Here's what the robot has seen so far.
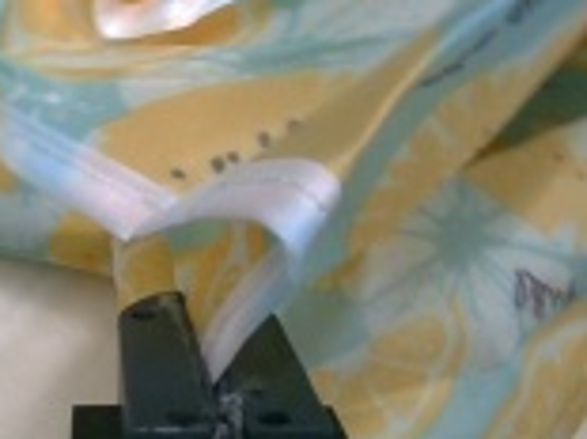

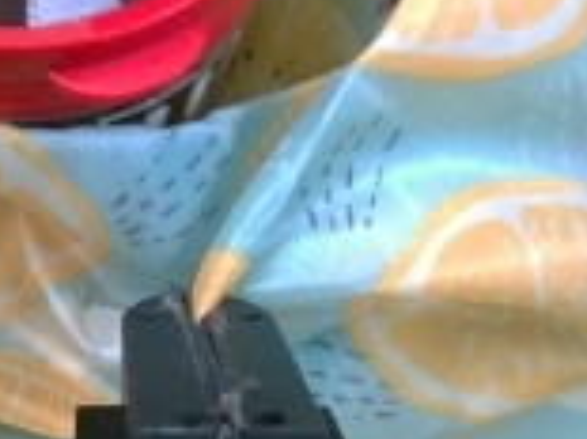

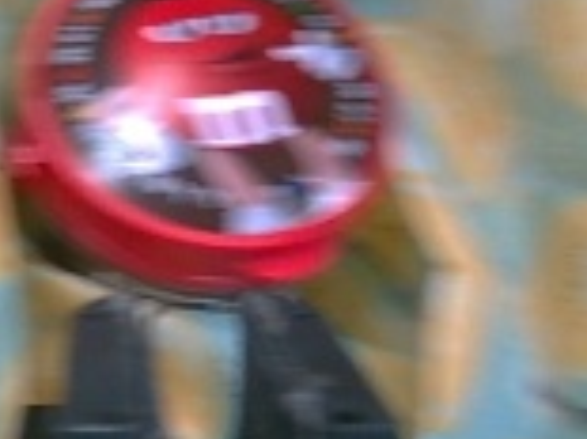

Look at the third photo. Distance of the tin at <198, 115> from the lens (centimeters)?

About 13.4 cm.

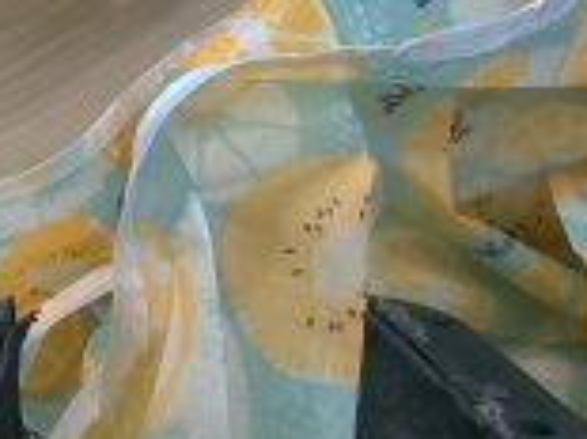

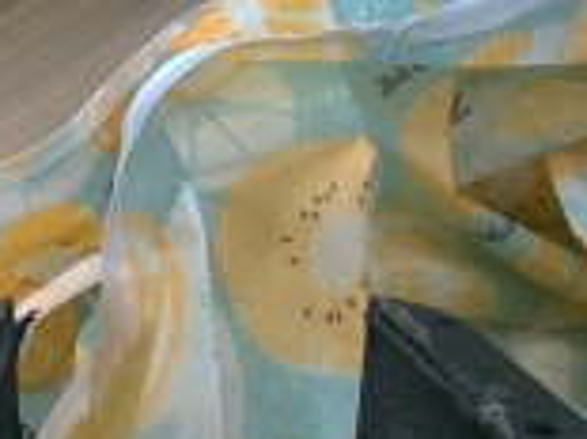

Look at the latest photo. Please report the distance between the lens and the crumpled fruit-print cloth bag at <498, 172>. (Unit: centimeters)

Maybe 23.9 cm.

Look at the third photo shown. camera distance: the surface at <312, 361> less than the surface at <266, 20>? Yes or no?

Yes

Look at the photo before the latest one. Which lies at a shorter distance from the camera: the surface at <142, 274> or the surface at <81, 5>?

The surface at <142, 274> is the nearer one.

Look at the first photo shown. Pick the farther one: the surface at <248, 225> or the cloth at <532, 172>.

The cloth at <532, 172> sits farther back.

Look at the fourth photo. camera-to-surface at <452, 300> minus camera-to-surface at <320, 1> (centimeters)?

By about 6.6 cm.

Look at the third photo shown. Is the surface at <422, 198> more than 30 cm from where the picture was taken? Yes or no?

No

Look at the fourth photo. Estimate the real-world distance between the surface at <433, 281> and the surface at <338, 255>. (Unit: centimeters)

Roughly 7.8 cm.

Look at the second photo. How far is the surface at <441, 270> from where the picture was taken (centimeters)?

12.3 cm, roughly.

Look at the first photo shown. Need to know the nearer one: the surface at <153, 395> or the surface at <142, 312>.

The surface at <153, 395>.

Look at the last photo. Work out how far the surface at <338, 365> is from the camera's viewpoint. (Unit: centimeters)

16.7 cm.

